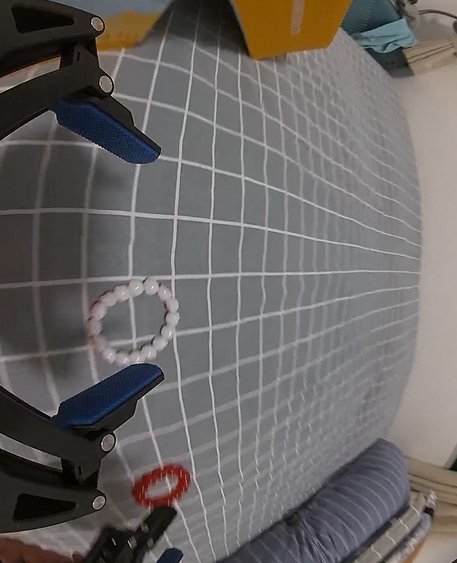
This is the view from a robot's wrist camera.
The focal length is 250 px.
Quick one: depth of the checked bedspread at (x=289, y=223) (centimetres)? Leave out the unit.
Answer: 29.7
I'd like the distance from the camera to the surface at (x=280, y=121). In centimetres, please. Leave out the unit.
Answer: 27.7
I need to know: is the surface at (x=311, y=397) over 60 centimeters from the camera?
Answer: No
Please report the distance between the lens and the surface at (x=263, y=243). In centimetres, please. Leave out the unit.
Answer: 26.9
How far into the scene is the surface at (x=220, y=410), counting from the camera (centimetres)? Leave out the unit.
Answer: 25.2
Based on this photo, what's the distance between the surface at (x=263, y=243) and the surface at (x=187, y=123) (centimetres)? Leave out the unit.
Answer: 14.8
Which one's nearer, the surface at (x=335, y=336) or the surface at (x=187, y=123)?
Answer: surface at (x=187, y=123)
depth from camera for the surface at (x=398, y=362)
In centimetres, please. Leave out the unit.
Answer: 64.7
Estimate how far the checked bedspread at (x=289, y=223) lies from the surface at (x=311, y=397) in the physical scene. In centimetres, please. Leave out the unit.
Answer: 30.3
